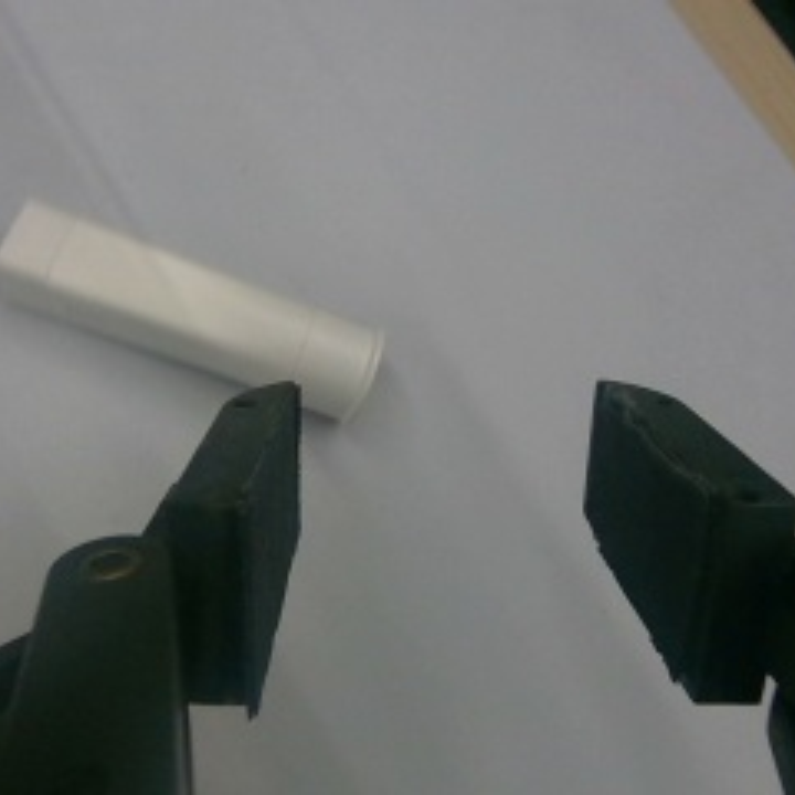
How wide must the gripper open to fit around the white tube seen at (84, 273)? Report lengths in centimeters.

Roughly 2.2 centimeters

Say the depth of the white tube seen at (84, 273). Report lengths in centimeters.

Roughly 15.9 centimeters

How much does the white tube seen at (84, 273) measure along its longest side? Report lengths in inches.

Roughly 3.4 inches

